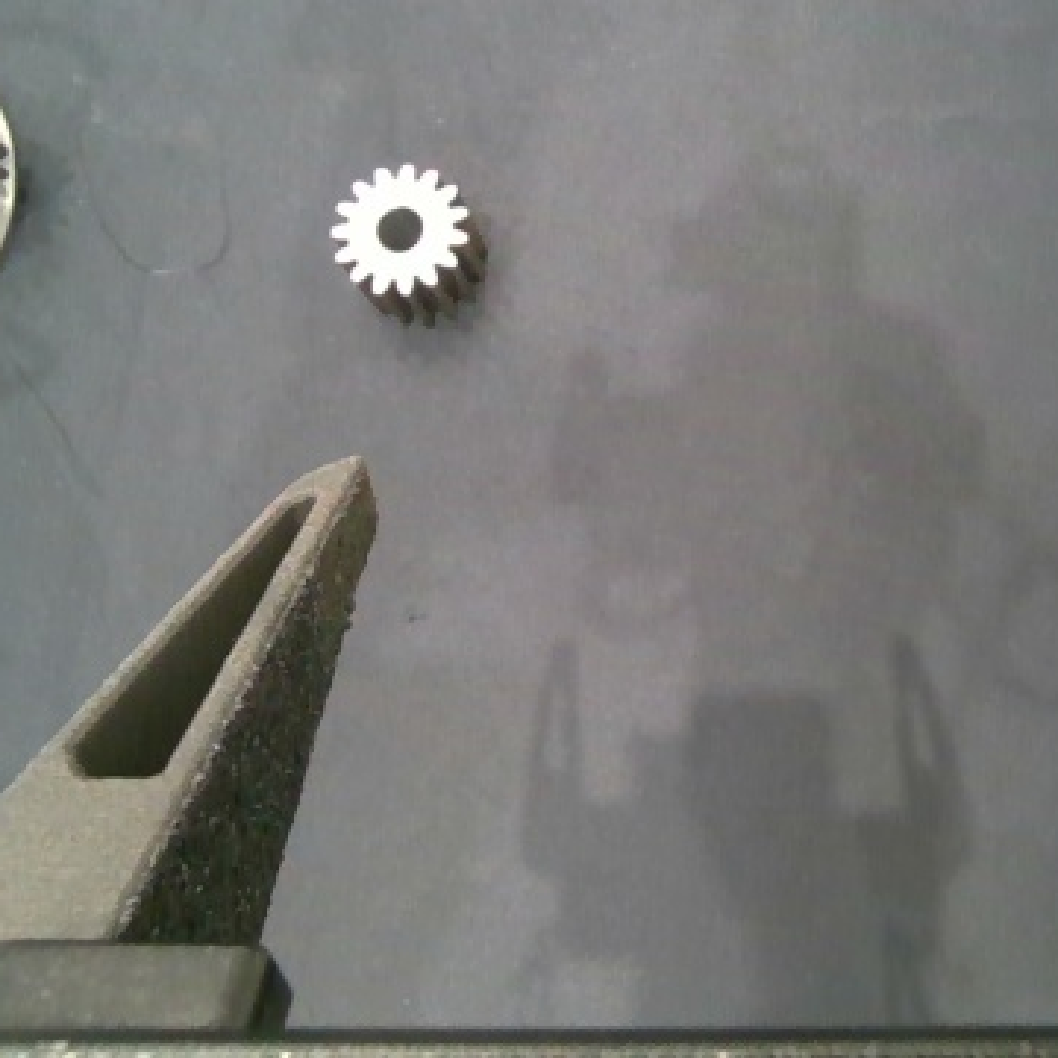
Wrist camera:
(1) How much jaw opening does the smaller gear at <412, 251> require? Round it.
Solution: Approx. 5 centimetres
